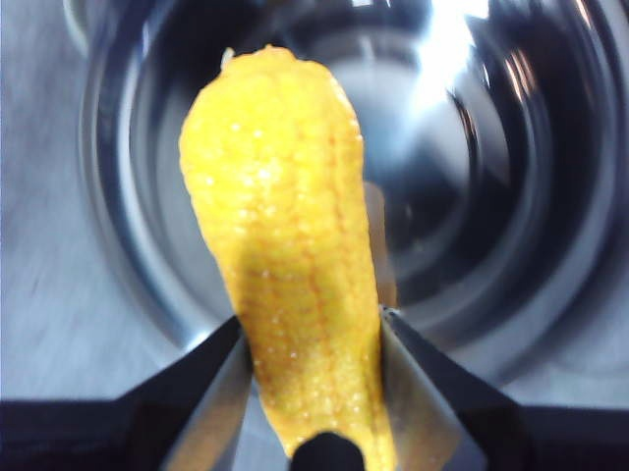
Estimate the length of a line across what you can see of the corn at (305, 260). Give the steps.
Real span ≈ 3.8 cm
Opposite edges: (220, 270), (370, 253)
Apparent span = √((370 − 220)² + (270 − 253)²) = 151 px
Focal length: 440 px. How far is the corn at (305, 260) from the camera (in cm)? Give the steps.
Depth = focal length × real span ÷ apparent span = 440 × 3.8 ÷ 151 = 11.1 cm
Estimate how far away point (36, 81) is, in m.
0.343
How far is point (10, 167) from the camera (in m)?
0.348
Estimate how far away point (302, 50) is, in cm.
27.6
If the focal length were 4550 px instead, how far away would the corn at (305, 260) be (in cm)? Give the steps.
Depth = focal length × real span ÷ apparent span = 4550 × 3.8 ÷ 151 = 114.5 cm
